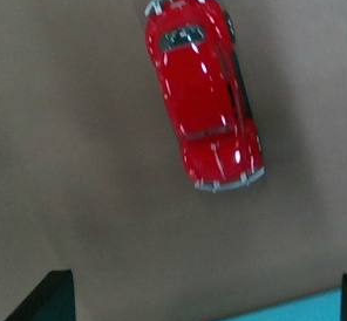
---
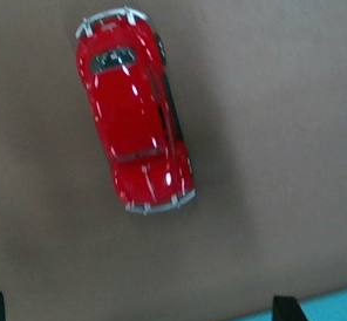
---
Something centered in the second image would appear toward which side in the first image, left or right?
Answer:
right
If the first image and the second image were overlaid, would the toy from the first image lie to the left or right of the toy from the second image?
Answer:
right
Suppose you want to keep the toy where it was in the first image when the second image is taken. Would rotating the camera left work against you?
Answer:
no
